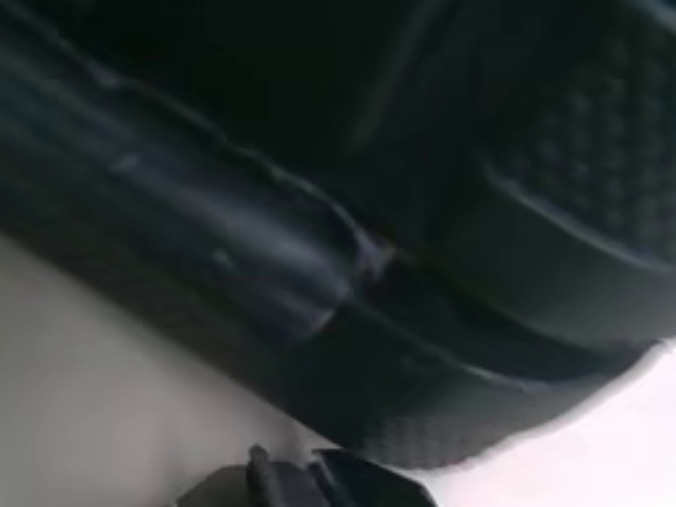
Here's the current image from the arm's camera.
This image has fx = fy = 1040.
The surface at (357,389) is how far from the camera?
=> Maybe 7.7 centimeters.
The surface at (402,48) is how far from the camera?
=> Maybe 5.9 centimeters.
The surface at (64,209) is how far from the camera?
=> Maybe 6.7 centimeters.
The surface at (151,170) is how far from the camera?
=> Maybe 6.5 centimeters.
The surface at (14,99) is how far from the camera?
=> Maybe 6.4 centimeters.
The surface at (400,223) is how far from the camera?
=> Maybe 6.5 centimeters.
